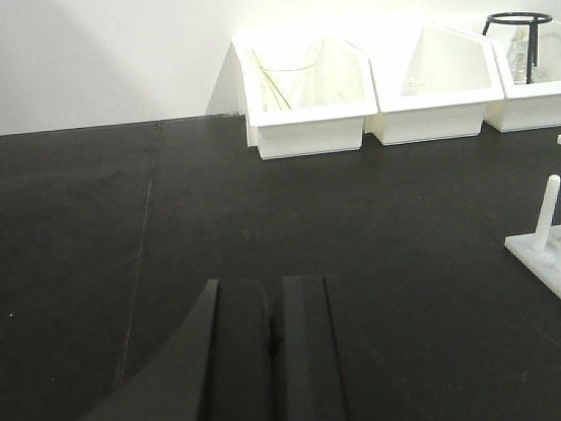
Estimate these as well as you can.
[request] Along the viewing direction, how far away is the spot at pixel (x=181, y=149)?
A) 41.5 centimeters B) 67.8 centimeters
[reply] B) 67.8 centimeters
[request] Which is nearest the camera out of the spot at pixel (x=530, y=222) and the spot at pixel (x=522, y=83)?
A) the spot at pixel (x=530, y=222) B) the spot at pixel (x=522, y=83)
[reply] A) the spot at pixel (x=530, y=222)
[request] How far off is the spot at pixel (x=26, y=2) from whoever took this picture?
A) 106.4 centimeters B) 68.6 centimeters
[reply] B) 68.6 centimeters
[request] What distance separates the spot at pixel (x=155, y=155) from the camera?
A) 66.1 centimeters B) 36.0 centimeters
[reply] A) 66.1 centimeters
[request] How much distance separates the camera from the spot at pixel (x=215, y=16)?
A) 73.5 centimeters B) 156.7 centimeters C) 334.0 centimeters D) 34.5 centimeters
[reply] A) 73.5 centimeters
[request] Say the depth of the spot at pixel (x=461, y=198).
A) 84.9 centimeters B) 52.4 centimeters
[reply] B) 52.4 centimeters
